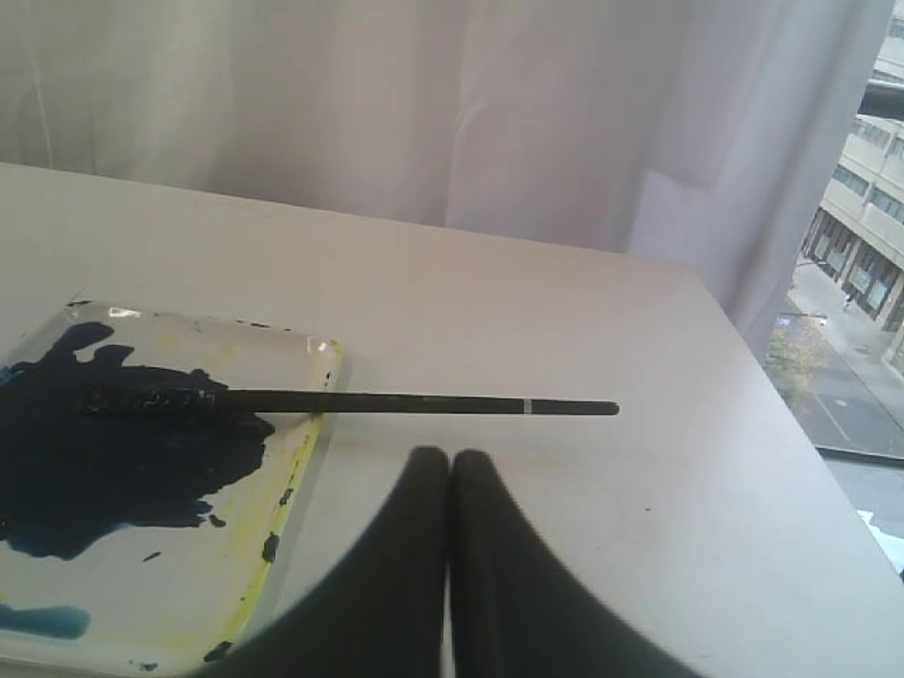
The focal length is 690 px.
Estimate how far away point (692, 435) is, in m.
0.482
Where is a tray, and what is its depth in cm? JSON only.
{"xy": [156, 592], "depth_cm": 32.2}
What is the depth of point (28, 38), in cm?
72.9
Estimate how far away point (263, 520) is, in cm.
37.0
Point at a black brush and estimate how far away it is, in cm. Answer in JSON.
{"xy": [177, 403], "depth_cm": 43.9}
